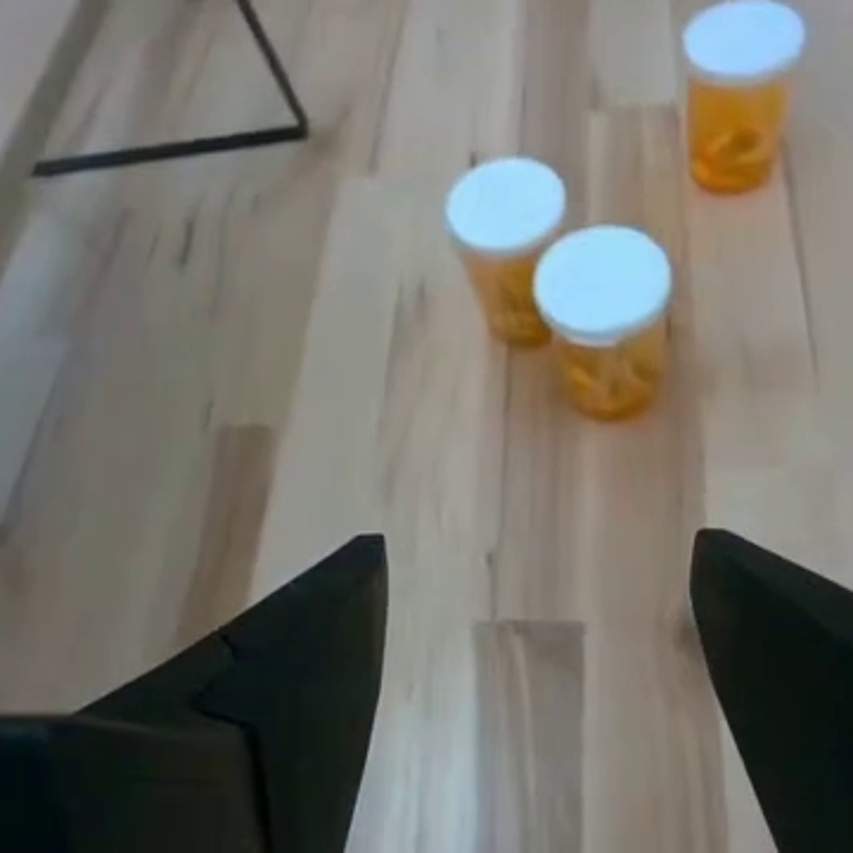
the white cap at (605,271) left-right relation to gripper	right
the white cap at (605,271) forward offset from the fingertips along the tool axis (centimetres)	16.4
